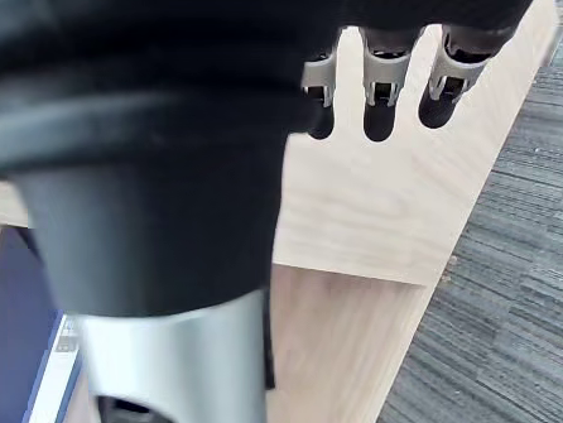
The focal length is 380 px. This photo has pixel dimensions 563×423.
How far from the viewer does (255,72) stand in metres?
0.054

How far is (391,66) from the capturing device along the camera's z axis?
0.452 ft

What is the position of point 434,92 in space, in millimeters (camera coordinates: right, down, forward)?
(61, -48, 148)

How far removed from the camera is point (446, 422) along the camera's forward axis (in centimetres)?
55.6

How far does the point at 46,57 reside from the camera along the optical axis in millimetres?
48

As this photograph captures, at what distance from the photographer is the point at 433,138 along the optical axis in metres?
0.428

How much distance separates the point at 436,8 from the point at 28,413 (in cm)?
46.9

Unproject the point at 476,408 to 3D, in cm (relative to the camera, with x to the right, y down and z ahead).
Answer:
(29.1, 29.4, 53.2)

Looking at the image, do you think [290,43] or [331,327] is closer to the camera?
[290,43]

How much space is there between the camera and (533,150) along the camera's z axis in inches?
21.63

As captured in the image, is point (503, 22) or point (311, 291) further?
point (311, 291)

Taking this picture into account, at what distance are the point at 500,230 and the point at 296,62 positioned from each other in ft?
1.994

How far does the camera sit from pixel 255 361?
0.216ft

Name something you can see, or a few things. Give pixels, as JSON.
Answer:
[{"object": "folder", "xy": [3, 384]}]

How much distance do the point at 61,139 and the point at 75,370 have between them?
1.363 ft

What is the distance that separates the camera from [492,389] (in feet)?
1.713

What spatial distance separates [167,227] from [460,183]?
54.1 cm
